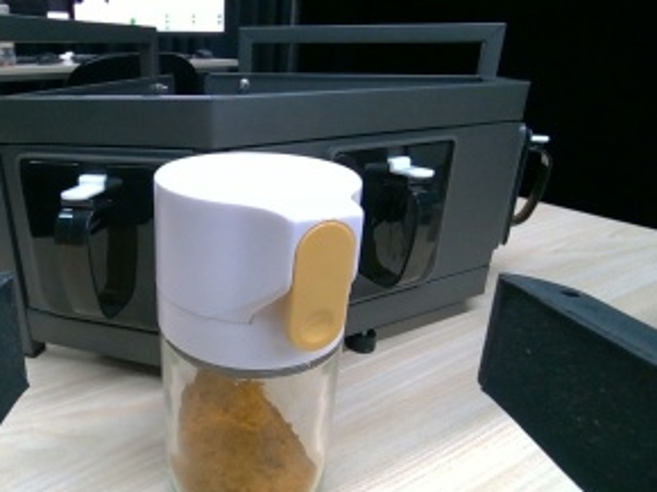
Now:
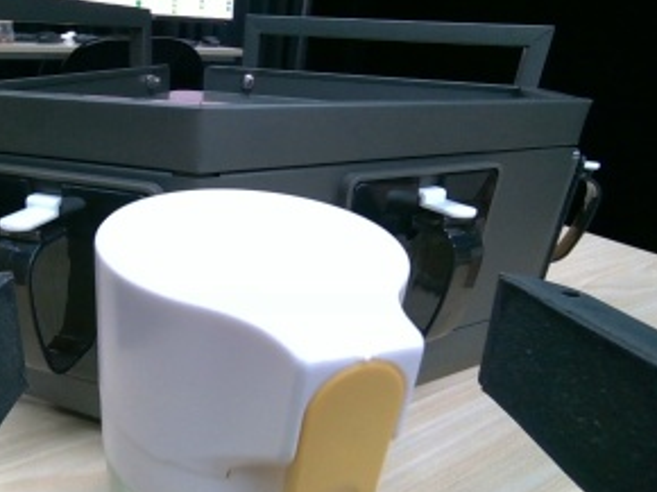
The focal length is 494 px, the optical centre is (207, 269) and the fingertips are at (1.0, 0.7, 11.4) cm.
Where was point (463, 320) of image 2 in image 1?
[432, 271]
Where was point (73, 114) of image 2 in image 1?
[113, 110]
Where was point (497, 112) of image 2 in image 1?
[450, 94]
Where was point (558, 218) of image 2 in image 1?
[513, 184]
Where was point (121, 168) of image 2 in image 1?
[152, 150]
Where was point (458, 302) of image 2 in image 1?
[424, 254]
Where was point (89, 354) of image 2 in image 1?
[130, 304]
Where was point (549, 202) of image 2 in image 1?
[502, 169]
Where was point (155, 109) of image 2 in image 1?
[177, 102]
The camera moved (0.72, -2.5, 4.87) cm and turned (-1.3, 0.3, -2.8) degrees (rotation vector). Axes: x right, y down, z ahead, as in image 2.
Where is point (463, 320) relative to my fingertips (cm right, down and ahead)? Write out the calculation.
Match in image 1: (432, 271)
Lens distortion: small
Without the rotation = (432, 271) rotated by (1.3, -0.3, 2.8) degrees = (429, 271)
Disparity in y = 271 − 320 = -49 px
Pixels from centre = 271 − 269 = 2 px
Depth = (focal length × move down − pixels from centre × move ahead) ÷ disparity = (494 × (-2.5) − 2 × 4.87) ÷ (-49) = (-1235 − 9.74) ÷ (-49) = -1244.74 ÷ (-49) = 25.4 cm
Right of the camera = (x − centre x) × depth ÷ focal length = (463 − 207) × 25.4 ÷ 494 = 13.2 cm
Down from the camera = (y − centre y) × depth ÷ focal length = (320 − 269) × 25.4 ÷ 494 = 2.6 cm
Offset = (right, down, depth) − fingertips = (13.2, 2.6, 25.4) − (1.0, 0.7, 11.4) = (12.2, 1.9, 14.0) cm
Is that point where the fingertips would close? no
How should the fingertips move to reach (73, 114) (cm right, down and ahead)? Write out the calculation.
Match in image 1: (113, 110)
Lens distortion: small
Without the rotation = (113, 110) rotated by (1.3, -0.3, 2.8) degrees = (118, 93)
Disparity in x = 118 − 73 = 45 px
Pixels from centre = 118 − 207 = -89 px
Depth = (focal length × move right − pixels from centre × move ahead) ÷ disparity = (494 × 0.72 − (-89) × 4.87) ÷ 45 = (355.68 − (-433.43)) ÷ 45 = 789.11 ÷ 45 = 17.5 cm
Right of the camera = (x − centre x) × depth ÷ focal length = (73 − 207) × 17.5 ÷ 494 = -4.7 cm
Down from the camera = (y − centre y) × depth ÷ focal length = (114 − 269) × 17.5 ÷ 494 = -5.5 cm
Offset = (right, down, depth) − fingertips = (-4.7, -5.5, 17.5) − (1.0, 0.7, 11.4) = (-5.7, -6.2, 6.1) cm
Is that point where the fingertips would close? no
